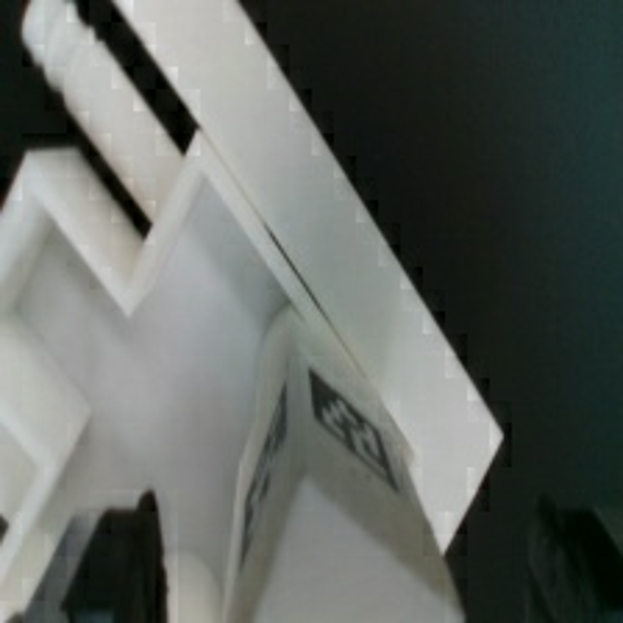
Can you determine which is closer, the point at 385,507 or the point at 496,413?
the point at 385,507

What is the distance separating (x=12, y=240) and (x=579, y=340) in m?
0.190

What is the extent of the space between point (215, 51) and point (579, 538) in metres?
0.101

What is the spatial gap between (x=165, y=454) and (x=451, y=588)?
0.357 ft

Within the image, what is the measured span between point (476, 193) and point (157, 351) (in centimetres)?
11.5

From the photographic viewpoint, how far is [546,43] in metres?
0.153

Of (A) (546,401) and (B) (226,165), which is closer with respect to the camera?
(B) (226,165)

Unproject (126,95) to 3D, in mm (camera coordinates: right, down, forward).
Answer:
(-54, -34, 127)

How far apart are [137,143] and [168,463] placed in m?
0.063

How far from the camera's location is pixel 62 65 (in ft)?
0.402

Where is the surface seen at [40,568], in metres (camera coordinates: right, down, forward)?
(-0.094, 0.050, 0.150)

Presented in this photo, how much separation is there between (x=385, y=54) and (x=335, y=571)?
107 millimetres

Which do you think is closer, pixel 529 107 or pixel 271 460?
pixel 271 460

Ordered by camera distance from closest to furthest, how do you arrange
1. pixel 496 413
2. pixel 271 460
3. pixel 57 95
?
1. pixel 271 460
2. pixel 57 95
3. pixel 496 413

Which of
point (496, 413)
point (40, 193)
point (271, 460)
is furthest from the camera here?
point (496, 413)

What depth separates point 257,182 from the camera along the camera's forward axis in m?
0.120

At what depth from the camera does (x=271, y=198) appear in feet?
0.396

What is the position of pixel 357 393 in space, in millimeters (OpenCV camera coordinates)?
(11, 13, 118)

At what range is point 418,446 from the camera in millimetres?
134

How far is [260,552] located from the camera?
7.6cm

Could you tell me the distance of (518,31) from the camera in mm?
151

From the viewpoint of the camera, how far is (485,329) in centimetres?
16.3

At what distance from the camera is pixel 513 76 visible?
0.501 feet
